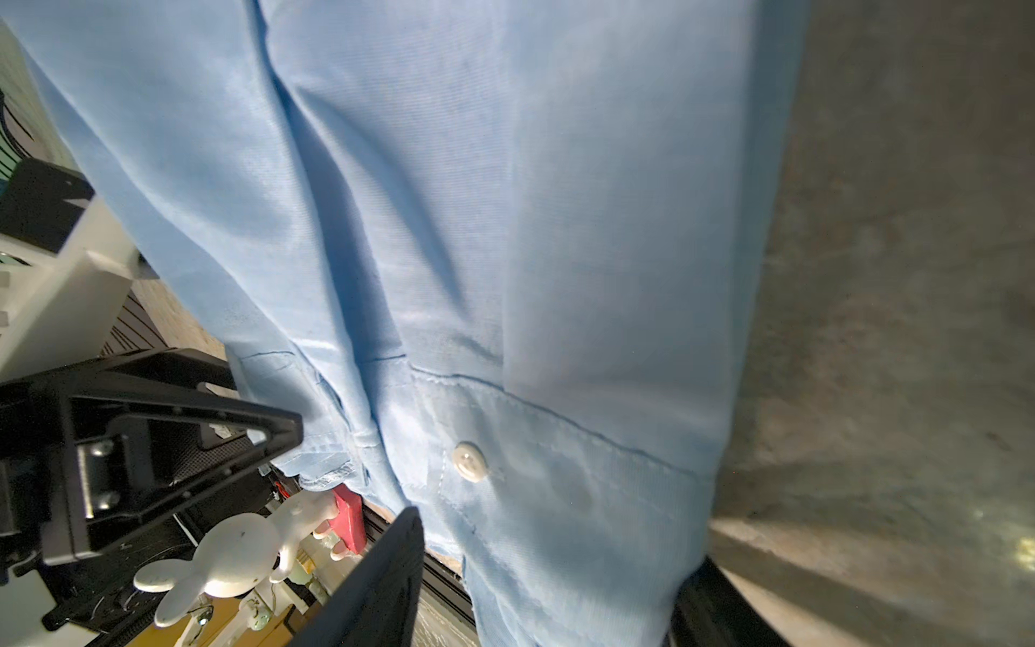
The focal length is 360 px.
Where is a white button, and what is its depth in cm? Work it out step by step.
Position in the image: (470, 462)
Endpoints: (457, 444), (482, 481)
Size in pixels = sqrt((482 - 457)^2 + (481 - 444)^2) = 45 px
Actual size: about 1.2 cm
Depth = focal length * actual size / size in pixels = 360 * 1.2 / 45 = 9.6 cm
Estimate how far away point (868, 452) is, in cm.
5.9
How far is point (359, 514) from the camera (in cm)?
27.2
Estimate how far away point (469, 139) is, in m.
0.065
